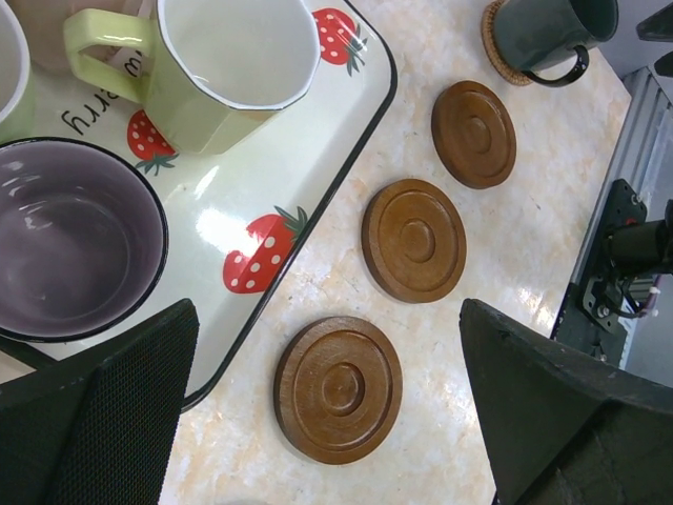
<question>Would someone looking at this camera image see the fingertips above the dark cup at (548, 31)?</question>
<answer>No.</answer>
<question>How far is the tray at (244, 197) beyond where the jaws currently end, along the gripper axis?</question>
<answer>16.3 cm in the pointing direction.</answer>
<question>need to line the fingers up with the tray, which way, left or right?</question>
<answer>Left, as far as I can tell.</answer>
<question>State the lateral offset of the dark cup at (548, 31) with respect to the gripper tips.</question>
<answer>Probably 21.5 cm right.</answer>
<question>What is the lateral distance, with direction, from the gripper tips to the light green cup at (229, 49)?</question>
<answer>About 6.1 cm left.</answer>
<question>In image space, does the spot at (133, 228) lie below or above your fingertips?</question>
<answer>In the image, the spot at (133, 228) is above the fingertips.</answer>
